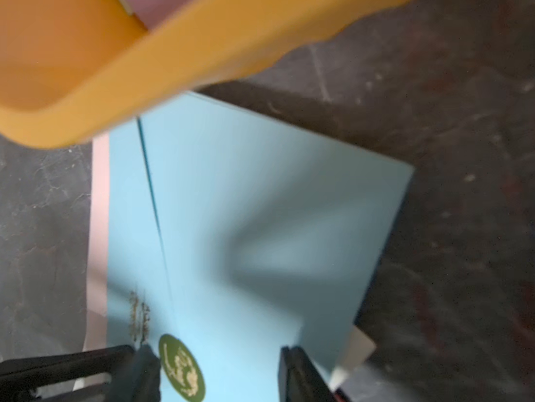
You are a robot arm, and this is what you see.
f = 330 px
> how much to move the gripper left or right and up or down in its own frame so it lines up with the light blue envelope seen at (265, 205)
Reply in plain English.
The sideways and vertical offset from the gripper's axis to the light blue envelope seen at (265, 205) is 12 millimetres right and 34 millimetres up.
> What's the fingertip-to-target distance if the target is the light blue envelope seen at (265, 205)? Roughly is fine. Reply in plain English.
About 43 millimetres from the light blue envelope seen at (265, 205).
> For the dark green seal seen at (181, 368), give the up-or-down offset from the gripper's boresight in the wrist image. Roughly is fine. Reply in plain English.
47 millimetres down in the wrist view.
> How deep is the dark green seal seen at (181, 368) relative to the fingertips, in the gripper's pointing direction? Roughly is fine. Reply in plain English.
30 millimetres more.
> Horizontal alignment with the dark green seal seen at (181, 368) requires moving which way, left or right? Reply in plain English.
I'm going with left.
